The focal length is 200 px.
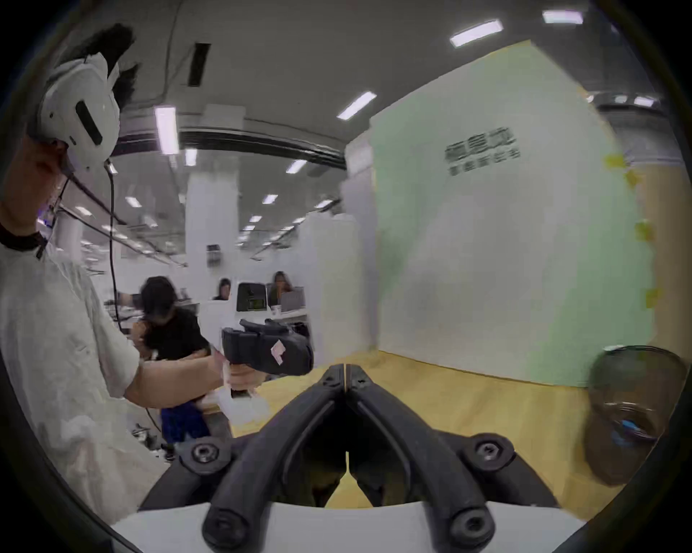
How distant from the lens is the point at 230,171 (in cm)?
331.5

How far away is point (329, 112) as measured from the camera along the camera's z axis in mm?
4107

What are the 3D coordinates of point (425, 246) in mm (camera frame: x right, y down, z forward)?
(320, -123, 786)

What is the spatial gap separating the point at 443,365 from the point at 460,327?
0.168 m

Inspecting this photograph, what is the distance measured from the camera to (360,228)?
101.6cm

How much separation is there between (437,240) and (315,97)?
4.942 m

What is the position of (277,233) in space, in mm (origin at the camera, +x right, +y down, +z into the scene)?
(-1521, -972, 4312)

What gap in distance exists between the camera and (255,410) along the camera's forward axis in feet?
0.792

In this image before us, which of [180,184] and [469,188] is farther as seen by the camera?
[180,184]

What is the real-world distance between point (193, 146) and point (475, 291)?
4.461 metres

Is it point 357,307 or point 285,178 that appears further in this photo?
point 285,178

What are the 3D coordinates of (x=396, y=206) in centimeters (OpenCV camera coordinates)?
(23.6, -32.8, 90.5)

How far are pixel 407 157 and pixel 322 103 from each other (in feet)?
15.303

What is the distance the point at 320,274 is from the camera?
0.870 meters

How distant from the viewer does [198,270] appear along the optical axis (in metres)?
2.987

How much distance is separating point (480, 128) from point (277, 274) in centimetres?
246.7

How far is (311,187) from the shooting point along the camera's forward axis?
4738 millimetres

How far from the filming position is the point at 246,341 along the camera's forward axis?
0.643ft

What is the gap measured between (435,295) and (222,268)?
359.8 centimetres

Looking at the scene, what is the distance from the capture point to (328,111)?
13.355 feet

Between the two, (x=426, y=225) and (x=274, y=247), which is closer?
(x=426, y=225)

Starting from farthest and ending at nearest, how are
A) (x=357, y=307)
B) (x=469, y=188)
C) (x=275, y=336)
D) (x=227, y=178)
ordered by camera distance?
(x=227, y=178)
(x=357, y=307)
(x=469, y=188)
(x=275, y=336)

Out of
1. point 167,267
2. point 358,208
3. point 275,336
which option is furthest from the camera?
point 167,267
